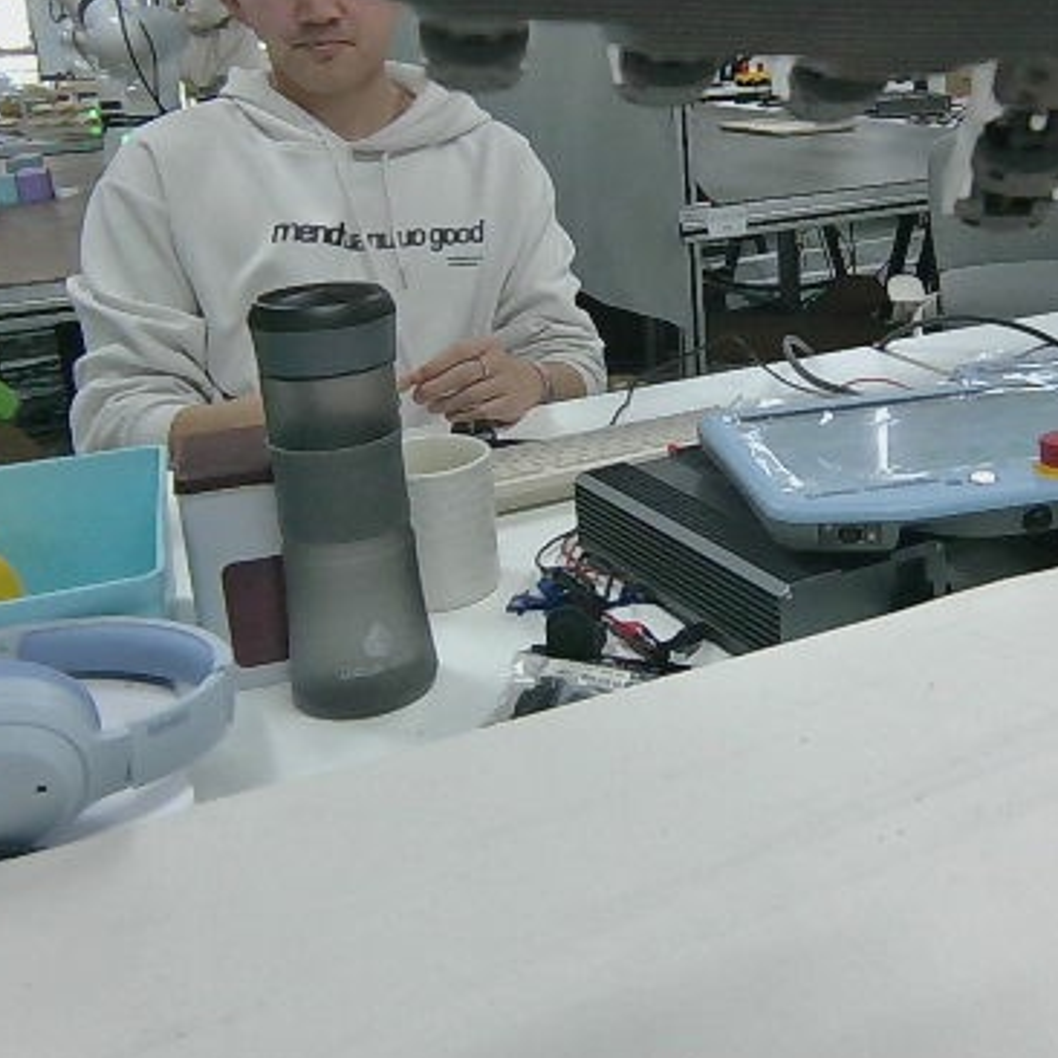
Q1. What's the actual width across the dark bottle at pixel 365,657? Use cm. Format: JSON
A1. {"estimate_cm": 6.6}

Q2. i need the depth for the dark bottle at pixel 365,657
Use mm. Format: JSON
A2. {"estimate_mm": 727}

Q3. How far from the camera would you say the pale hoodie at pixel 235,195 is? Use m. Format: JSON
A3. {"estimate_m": 1.363}

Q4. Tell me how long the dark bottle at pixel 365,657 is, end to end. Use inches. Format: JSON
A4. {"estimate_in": 9.3}

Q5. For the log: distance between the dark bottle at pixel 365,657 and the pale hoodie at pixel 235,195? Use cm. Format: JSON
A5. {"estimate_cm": 77.8}

